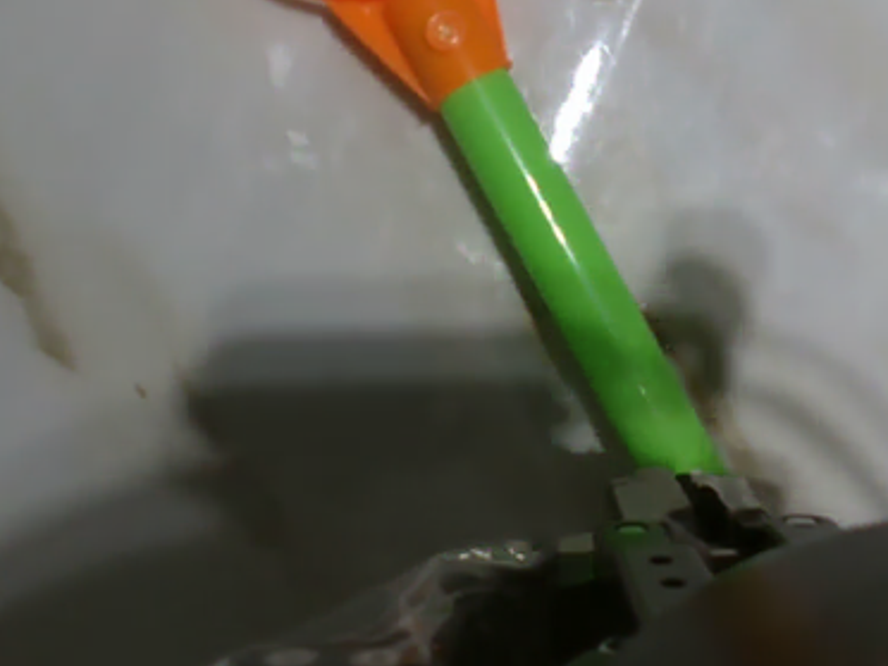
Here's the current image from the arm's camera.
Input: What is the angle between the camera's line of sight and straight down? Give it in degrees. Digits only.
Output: 6
